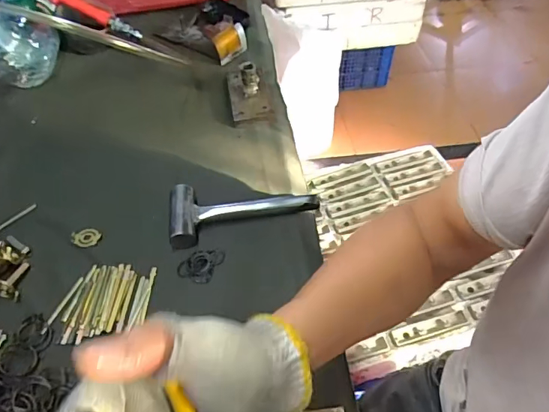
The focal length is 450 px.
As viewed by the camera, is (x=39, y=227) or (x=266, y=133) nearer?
(x=39, y=227)

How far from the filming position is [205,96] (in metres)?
0.698

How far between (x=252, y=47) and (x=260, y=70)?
3.95 inches

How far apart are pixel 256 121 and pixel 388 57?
4.641 feet

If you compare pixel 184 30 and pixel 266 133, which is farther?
pixel 184 30

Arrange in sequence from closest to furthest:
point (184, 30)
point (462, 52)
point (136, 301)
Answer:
point (136, 301)
point (184, 30)
point (462, 52)

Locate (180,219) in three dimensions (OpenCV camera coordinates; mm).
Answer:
(-108, 15, 520)

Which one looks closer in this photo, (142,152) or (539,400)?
(539,400)

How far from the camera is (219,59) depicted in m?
0.769

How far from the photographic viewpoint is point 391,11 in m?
1.638

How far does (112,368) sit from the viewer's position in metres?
0.179

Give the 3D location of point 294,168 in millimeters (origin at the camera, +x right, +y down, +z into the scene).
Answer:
(27, -51, 613)

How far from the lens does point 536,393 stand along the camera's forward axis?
0.341 metres

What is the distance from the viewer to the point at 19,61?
74.1 cm

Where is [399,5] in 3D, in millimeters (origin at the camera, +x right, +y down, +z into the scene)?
(450, -721, 1628)

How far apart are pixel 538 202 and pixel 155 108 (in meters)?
0.523

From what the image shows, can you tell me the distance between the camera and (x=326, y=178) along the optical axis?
1138mm

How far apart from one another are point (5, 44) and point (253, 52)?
39.7 centimetres

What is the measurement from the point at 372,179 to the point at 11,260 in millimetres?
825

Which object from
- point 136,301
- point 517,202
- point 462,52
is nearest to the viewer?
point 517,202

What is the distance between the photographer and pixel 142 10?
2.888 feet

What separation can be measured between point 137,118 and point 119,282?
257 millimetres

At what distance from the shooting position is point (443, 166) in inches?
45.41
